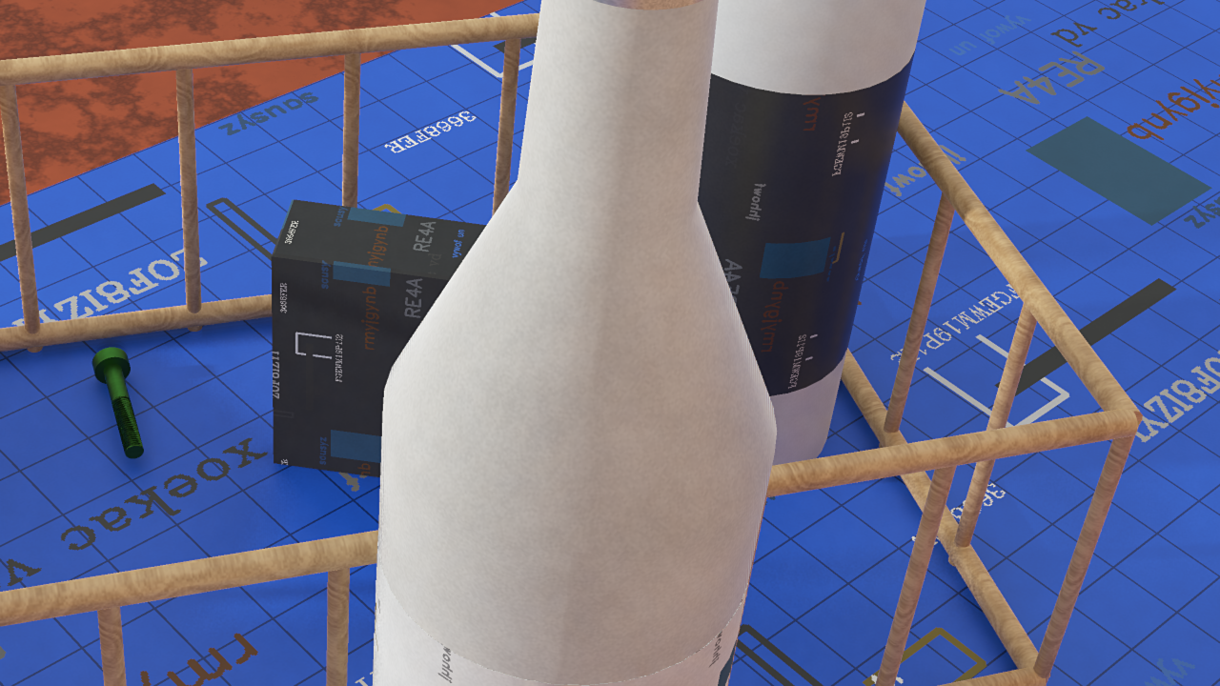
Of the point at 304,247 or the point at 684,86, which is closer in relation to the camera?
the point at 684,86

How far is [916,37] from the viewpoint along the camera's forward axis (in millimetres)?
572

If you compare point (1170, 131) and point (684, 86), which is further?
point (1170, 131)

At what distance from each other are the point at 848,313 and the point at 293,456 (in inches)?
6.99

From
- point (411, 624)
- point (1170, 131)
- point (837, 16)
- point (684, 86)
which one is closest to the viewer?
point (684, 86)

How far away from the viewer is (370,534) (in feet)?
1.54

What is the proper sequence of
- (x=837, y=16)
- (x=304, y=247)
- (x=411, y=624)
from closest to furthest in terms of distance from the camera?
(x=411, y=624) < (x=837, y=16) < (x=304, y=247)

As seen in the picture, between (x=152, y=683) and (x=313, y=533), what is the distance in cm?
7.3

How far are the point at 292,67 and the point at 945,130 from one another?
1.73 meters

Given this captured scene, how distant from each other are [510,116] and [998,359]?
7.55 inches

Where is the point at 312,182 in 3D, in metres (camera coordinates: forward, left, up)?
(0.755, 0.110, 0.059)

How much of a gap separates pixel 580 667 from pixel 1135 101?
54.5 centimetres

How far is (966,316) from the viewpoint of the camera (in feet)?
2.40

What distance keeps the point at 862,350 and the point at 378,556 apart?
332 millimetres

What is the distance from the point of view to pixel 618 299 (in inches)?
13.86

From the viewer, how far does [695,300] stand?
360 millimetres

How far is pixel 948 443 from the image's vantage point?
1.681 feet

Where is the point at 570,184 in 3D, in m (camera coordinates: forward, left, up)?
(0.343, 0.007, 0.027)

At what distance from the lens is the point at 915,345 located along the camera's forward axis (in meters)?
0.64

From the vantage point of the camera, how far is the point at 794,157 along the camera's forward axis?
0.57 m

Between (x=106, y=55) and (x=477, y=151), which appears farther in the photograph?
(x=477, y=151)

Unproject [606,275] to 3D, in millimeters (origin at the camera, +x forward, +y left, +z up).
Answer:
(351, 1, 12)

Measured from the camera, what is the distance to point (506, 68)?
25.87 inches
